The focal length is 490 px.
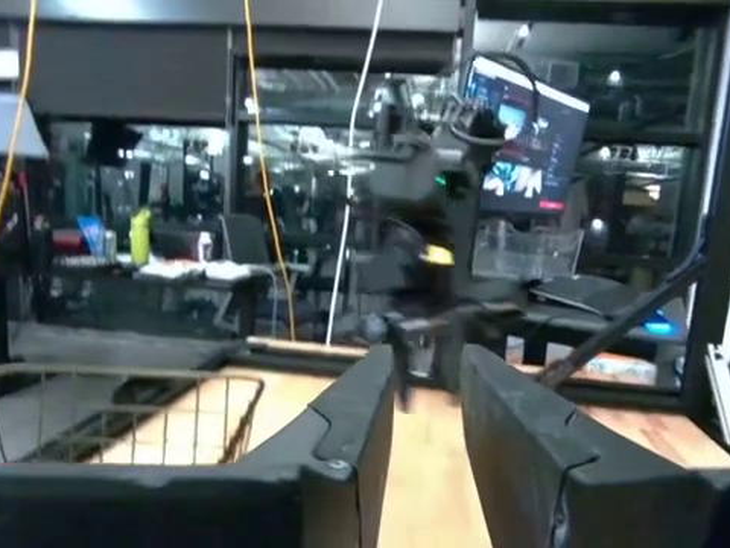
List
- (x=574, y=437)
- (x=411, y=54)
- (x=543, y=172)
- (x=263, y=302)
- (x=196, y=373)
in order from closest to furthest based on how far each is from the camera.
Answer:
(x=574, y=437) → (x=196, y=373) → (x=543, y=172) → (x=263, y=302) → (x=411, y=54)

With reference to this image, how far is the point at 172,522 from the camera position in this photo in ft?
0.119

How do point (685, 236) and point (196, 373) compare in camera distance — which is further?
point (685, 236)

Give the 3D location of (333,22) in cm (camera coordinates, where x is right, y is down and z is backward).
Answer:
(-19.0, -155.9, -306.2)

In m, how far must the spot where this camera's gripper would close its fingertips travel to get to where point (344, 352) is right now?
0.766

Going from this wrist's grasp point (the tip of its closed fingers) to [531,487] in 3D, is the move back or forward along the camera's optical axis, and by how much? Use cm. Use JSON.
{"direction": "back", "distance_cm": 4.3}

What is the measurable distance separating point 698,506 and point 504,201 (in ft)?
3.959

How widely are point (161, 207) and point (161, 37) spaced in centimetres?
111.9

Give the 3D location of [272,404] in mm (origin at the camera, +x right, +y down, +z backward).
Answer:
(-123, 175, -665)

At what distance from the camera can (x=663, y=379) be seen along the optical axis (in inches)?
30.36

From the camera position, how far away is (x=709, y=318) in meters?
0.673

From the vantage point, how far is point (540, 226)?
4.377 ft

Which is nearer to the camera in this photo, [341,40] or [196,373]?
[196,373]

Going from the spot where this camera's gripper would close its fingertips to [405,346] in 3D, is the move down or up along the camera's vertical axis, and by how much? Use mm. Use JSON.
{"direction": "down", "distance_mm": 47}

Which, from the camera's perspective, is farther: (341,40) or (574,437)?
(341,40)

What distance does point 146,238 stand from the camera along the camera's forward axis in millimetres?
2292

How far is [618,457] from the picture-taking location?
59 millimetres

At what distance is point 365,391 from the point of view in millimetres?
80

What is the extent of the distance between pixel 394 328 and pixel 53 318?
3812 mm

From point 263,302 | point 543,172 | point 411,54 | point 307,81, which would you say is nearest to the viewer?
point 543,172

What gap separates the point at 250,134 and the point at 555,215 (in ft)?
8.600

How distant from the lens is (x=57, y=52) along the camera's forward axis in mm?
3223

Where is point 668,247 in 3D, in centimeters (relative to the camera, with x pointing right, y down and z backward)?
(215.6, -18.9, -338.5)

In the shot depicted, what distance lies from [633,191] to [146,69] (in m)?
3.386

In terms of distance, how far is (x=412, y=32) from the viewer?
3077 mm

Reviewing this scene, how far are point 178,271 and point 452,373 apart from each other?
63.33 inches

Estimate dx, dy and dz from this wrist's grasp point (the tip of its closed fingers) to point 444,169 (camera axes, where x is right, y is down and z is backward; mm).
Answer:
(58, -115, -337)
